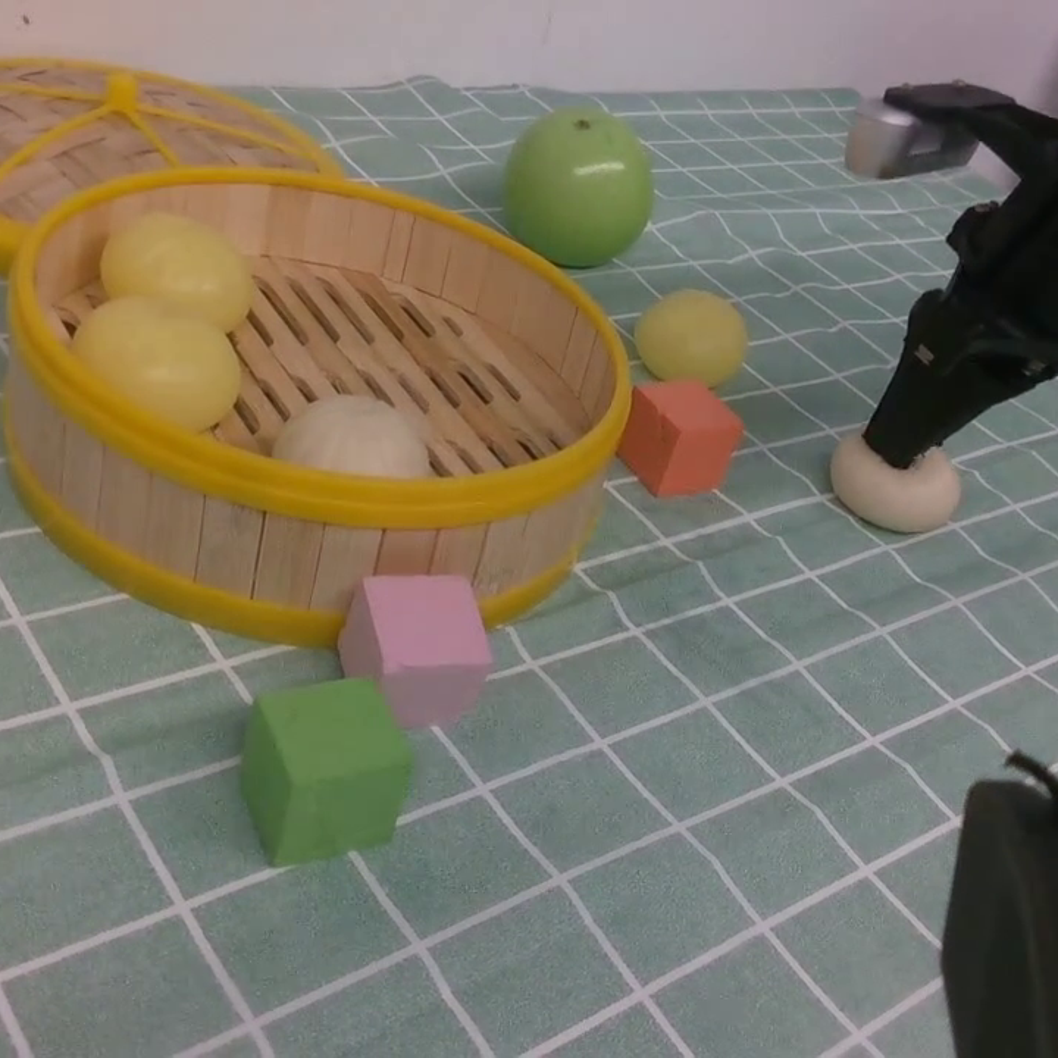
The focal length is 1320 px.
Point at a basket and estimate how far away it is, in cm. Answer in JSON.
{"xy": [418, 313], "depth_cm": 56.0}
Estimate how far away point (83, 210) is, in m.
0.48
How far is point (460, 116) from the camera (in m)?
0.84
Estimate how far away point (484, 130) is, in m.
0.83
